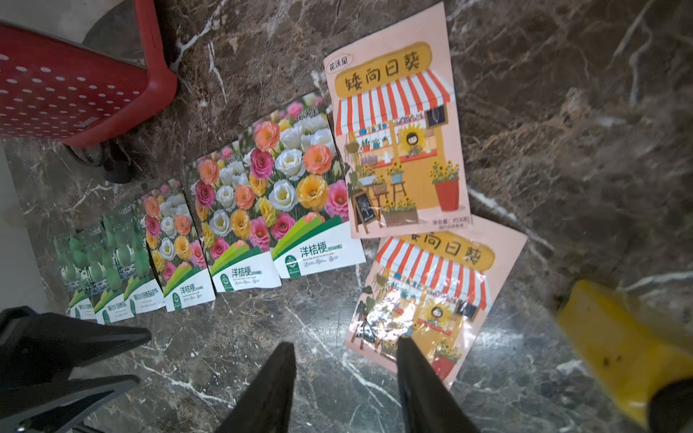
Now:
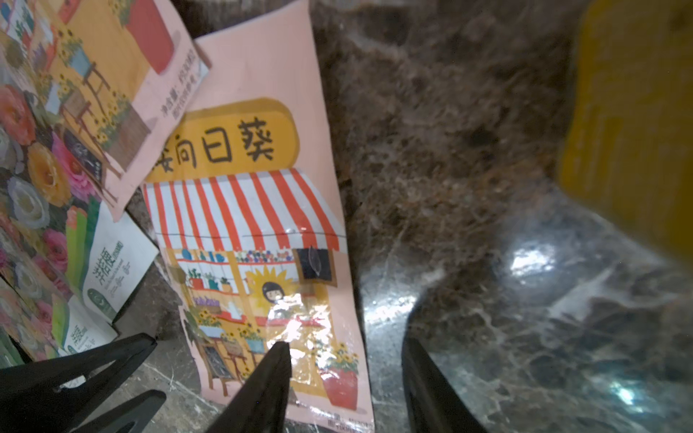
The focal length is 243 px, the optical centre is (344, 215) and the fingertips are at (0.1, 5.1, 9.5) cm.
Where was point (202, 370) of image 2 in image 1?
[351, 330]
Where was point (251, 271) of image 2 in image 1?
[432, 298]
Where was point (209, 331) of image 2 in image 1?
[380, 315]
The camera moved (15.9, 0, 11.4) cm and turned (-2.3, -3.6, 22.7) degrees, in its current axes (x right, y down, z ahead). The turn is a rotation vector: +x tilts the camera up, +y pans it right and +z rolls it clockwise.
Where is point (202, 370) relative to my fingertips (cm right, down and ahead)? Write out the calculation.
Match in image 1: (351, 330)
Lens distortion: small
Corrected for the turn = (351, 330) rotated by (2.3, 3.6, -22.7) degrees = (407, 305)
Parallax in x = 407 - 202 = 205 px
Pixels from centre = 407 - 344 = 63 px
Depth = (focal length * move right - pixels from centre * move ahead) / parallax = (243 * 15.9 - 63 * 11.4) / 205 = (3863.7 - 718.2) / 205 = 3145.5 / 205 = 15.3 cm
Right of the camera: about -9.0 cm
Down from the camera: about 9.1 cm
From the fingertips = (right, down, depth) - fingertips = (-9.0, 9.1, 15.3) - (0.1, 5.1, 9.5) = (-9.1, 4.0, 5.8) cm
Between the fingers? no
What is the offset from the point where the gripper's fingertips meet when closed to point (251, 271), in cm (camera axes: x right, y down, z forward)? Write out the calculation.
Match in image 1: (432, 298)
Lens distortion: small
Corrected for the turn = (432, 298) rotated by (2.3, 3.6, -22.7) degrees = (472, 246)
Parallax in x = 472 - 251 = 221 px
Pixels from centre = 472 - 344 = 128 px
Depth = (focal length * move right - pixels from centre * move ahead) / parallax = (243 * 15.9 - 128 * 11.4) / 221 = (3863.7 - 1459.2) / 221 = 2404.5 / 221 = 10.9 cm
Right of the camera = (x - centre x) * depth / focal length = (251 - 344) * 10.9 / 243 = -4.2 cm
Down from the camera = (y - centre y) * depth / focal length = (271 - 215) * 10.9 / 243 = 2.5 cm
From the fingertips = (right, down, depth) - fingertips = (-4.2, 2.5, 10.9) - (0.1, 5.1, 9.5) = (-4.3, -2.6, 1.4) cm
Between the fingers? no
